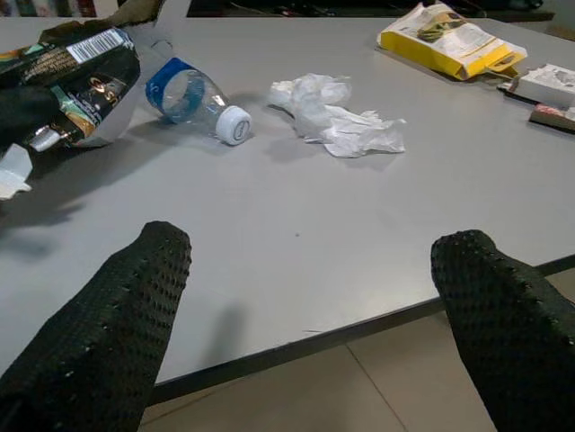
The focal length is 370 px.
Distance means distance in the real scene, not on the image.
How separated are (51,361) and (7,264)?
0.591 ft

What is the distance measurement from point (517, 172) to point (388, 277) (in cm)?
19.0

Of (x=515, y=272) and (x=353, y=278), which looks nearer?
(x=515, y=272)

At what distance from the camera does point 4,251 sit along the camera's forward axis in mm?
198

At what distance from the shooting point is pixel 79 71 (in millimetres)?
206

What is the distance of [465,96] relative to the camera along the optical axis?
0.451 m

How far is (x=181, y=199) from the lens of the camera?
246 mm

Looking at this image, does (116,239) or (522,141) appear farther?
(522,141)

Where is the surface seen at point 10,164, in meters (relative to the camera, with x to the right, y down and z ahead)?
(-0.142, -0.025, 0.185)

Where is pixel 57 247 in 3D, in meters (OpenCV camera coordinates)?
(-0.130, 0.019, 0.204)

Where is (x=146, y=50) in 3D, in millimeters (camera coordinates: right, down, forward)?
(-111, -128, 285)

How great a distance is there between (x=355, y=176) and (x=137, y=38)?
0.192 m

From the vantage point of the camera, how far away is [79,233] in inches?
8.39

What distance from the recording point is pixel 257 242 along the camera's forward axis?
221 millimetres

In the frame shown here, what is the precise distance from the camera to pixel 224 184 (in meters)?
0.264

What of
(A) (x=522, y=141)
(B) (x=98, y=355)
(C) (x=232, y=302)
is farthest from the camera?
(A) (x=522, y=141)

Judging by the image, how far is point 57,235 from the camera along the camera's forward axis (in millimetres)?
210

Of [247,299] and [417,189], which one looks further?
[417,189]

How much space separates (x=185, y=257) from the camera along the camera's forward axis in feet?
0.305

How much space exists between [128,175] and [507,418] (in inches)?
10.16

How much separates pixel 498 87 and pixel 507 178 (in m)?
0.246

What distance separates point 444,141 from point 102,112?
0.293 m

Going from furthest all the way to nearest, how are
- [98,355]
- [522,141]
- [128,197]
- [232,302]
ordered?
[522,141] → [128,197] → [232,302] → [98,355]
